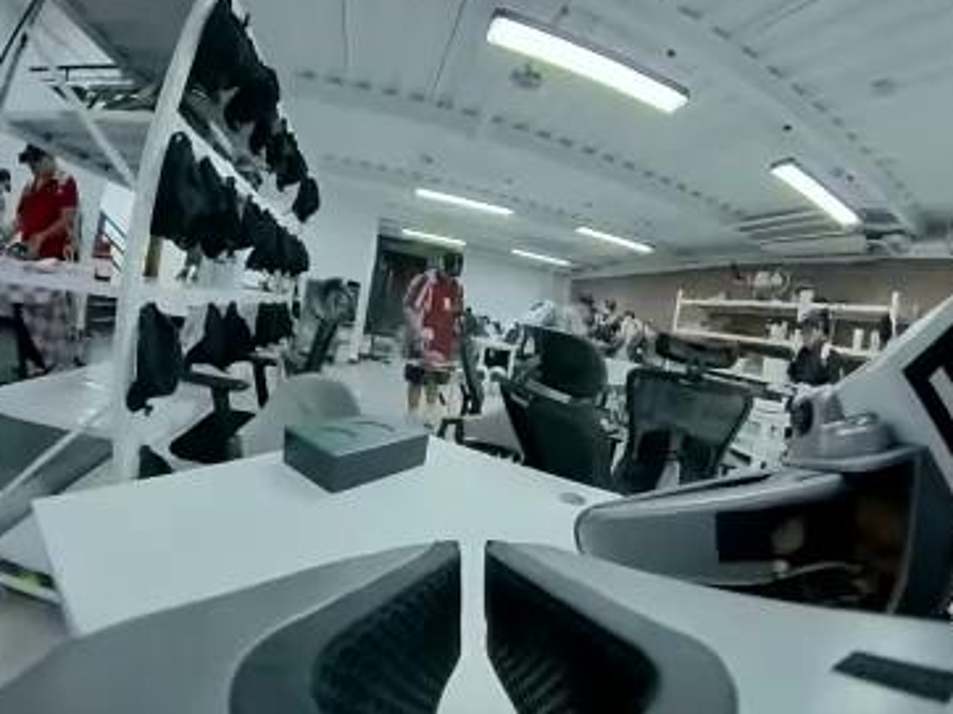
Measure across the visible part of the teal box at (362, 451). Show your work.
Real size: about 28.0 cm
Endpoints: (283, 460), (427, 444)
Apparent size = sqrt((427 - 283)^2 + (460 - 444)^2) = 145 px
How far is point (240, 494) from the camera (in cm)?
54.6
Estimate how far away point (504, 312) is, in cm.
495.4
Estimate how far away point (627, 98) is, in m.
2.668
